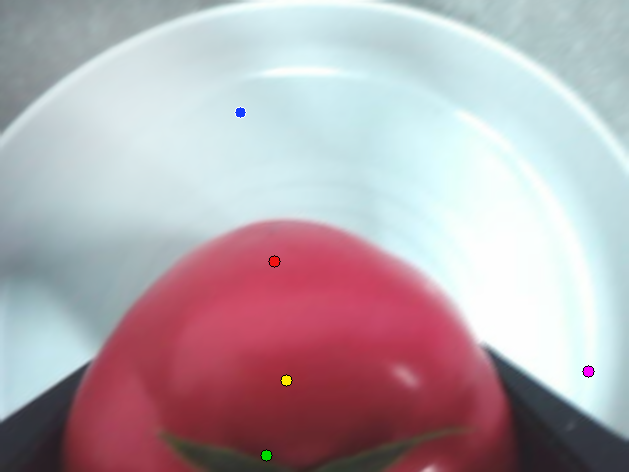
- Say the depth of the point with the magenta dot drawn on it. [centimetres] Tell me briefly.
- About 16.5 centimeters.
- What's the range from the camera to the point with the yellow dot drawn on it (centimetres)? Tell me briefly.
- The depth is 7.4 centimeters.
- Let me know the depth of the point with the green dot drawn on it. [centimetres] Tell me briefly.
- Estimated at 7.2 centimeters.
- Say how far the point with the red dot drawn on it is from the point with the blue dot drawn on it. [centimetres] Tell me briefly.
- Around 7.2 centimeters.
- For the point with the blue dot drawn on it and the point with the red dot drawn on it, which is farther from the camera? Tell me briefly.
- Probably the point with the blue dot drawn on it.
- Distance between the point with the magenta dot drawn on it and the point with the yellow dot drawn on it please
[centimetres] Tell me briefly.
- It's about 12.1 centimeters.
